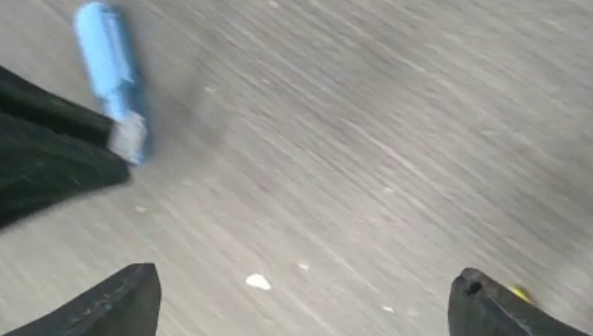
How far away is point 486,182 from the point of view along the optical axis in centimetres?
25.7

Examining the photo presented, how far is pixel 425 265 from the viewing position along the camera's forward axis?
271mm

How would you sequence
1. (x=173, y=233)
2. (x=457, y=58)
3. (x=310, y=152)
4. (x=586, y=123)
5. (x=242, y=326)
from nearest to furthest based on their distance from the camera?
(x=586, y=123) → (x=457, y=58) → (x=310, y=152) → (x=242, y=326) → (x=173, y=233)

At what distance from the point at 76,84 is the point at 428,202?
0.218m

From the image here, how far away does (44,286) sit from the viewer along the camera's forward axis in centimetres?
39.7

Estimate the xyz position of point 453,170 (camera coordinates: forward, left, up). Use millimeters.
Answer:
(264, -64, -1)

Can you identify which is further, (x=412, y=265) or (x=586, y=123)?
(x=412, y=265)

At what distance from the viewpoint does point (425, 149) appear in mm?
270

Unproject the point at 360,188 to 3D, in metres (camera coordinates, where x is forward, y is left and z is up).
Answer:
(0.286, -0.028, -0.009)

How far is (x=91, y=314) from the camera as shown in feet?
0.365

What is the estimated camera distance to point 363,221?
285mm

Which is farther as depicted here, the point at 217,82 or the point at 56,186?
the point at 217,82

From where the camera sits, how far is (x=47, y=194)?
274 mm

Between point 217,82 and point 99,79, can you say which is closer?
point 217,82

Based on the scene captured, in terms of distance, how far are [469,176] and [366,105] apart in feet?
0.179

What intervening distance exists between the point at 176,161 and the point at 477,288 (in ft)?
0.774

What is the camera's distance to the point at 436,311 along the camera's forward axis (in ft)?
0.882

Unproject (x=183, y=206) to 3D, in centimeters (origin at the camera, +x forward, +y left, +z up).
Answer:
(33.8, 5.8, -2.0)

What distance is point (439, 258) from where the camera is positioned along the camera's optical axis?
0.268m

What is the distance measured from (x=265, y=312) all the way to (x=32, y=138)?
13.3 cm

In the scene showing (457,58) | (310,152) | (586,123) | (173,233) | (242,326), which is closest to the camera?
(586,123)

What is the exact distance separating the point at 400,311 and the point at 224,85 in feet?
0.449

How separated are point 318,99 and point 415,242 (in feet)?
0.254
